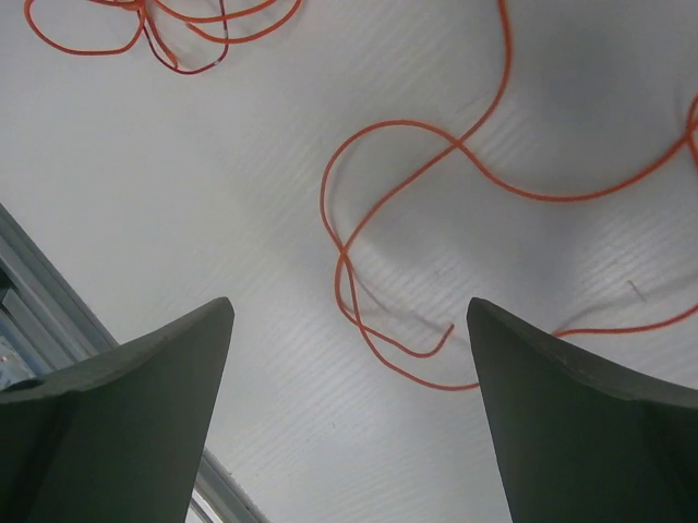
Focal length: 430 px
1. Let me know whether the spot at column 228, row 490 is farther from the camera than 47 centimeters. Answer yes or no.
No
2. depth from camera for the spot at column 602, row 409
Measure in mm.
It's about 71 millimeters away.
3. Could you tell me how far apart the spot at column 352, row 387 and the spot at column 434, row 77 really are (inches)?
Around 6.3 inches.
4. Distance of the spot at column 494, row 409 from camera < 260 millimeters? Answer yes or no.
Yes
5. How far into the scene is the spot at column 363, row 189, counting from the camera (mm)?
I'd say 199 millimeters.
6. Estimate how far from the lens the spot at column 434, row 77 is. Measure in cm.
Maybe 17.5 centimeters.
